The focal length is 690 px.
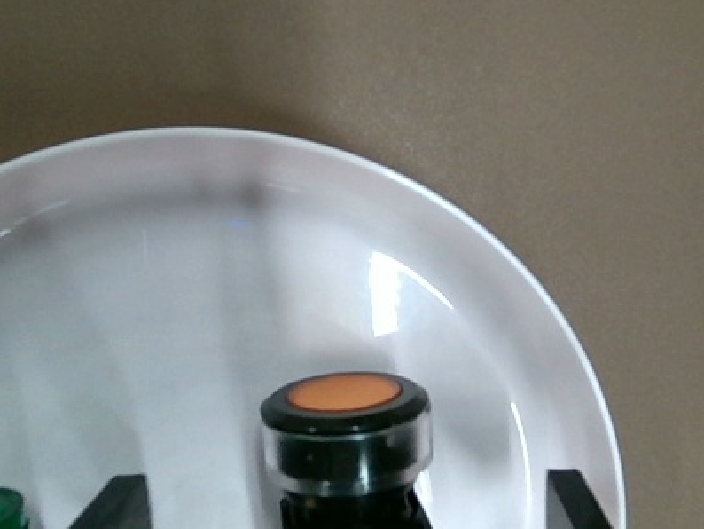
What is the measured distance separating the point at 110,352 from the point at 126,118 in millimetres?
51

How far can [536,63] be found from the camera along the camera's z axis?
0.522 feet

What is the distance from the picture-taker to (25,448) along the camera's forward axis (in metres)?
0.152

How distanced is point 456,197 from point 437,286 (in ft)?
0.072

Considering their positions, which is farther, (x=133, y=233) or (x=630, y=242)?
(x=630, y=242)

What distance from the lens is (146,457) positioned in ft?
0.514

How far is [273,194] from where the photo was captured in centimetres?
14.8

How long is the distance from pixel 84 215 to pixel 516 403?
0.105 m

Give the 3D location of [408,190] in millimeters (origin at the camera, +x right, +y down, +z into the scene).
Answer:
(12, -15, 142)

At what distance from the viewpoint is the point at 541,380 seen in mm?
159

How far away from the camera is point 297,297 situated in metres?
0.155

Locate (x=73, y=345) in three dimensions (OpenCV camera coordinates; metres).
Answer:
(-0.059, 0.017, 0.150)

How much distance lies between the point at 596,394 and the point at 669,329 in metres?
0.037

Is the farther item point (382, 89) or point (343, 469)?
point (382, 89)

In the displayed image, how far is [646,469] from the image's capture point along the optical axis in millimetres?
176

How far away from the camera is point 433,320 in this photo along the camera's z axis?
0.521 feet

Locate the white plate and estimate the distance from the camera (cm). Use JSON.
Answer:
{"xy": [495, 322], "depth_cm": 15.7}
